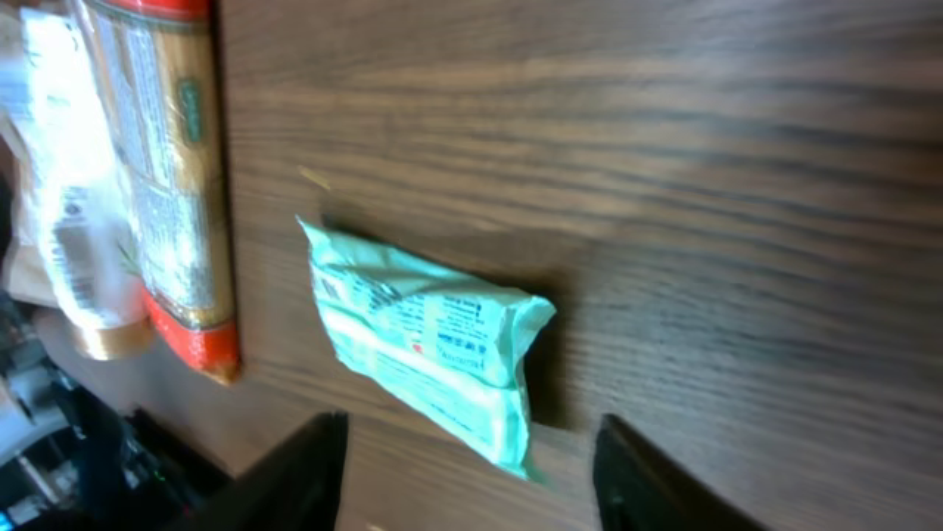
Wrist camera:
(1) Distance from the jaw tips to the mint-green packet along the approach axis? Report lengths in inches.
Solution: 2.8 inches
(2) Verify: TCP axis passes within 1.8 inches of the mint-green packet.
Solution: Yes
